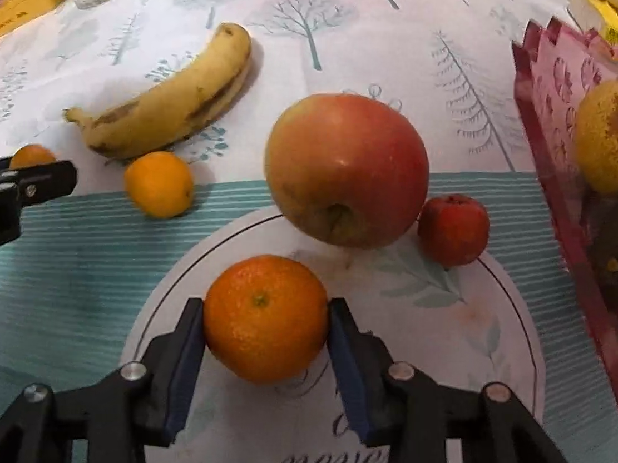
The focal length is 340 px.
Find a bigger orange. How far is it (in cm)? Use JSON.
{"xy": [266, 318], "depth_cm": 10.1}
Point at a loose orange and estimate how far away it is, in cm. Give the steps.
Pixel: (159, 184)
Endpoints: (150, 153), (168, 218)
Apparent size = √((168 - 150)² + (218 - 153)²) = 67 px
Actual size ≈ 3.3 cm
Depth = focal length · actual size / apparent size = 340 · 3.3 / 67 = 16.7 cm
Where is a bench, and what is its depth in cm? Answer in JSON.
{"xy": [14, 308], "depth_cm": 15.8}
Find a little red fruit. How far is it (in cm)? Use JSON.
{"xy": [454, 229], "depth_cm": 12.3}
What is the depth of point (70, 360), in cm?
14.3
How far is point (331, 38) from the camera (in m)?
0.231
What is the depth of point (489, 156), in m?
0.170
